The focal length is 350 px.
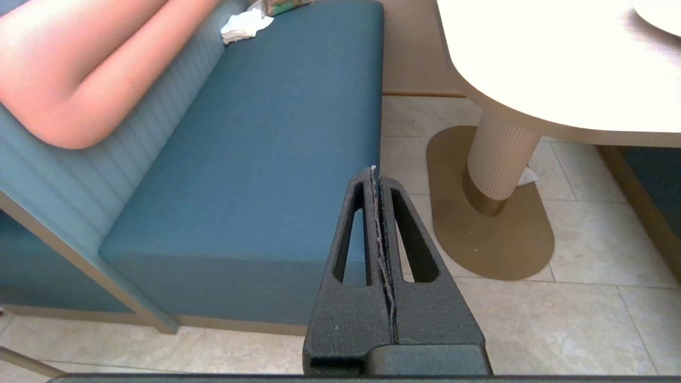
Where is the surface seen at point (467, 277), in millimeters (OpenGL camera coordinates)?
(396, -255, -1073)

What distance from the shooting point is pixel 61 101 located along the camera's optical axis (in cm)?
51.3

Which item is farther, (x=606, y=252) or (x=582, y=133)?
(x=606, y=252)

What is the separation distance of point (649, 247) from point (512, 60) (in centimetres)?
109.1

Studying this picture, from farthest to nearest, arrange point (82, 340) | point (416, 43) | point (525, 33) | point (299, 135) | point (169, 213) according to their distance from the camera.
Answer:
point (416, 43), point (82, 340), point (299, 135), point (169, 213), point (525, 33)

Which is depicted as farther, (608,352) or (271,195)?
(608,352)

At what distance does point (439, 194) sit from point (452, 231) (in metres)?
0.165

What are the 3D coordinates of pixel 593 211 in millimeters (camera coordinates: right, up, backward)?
(908, -56, -1227)

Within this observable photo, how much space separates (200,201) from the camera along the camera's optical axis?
691 millimetres

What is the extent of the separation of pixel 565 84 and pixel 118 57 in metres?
0.706

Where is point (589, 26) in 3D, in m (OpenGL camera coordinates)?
(0.377, 0.256, -0.518)

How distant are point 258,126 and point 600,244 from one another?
115.5cm

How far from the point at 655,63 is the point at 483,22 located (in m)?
0.229

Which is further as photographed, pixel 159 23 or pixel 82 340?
pixel 82 340

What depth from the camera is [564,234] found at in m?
1.171

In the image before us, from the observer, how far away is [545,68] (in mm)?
444

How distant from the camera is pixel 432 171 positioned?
53.28 inches

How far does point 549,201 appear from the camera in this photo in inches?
49.68

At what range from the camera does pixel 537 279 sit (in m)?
1.063

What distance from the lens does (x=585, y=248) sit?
44.62 inches

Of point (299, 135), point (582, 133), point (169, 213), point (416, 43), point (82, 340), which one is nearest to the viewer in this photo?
point (582, 133)

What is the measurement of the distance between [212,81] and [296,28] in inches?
14.98

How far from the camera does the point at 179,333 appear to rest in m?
0.989
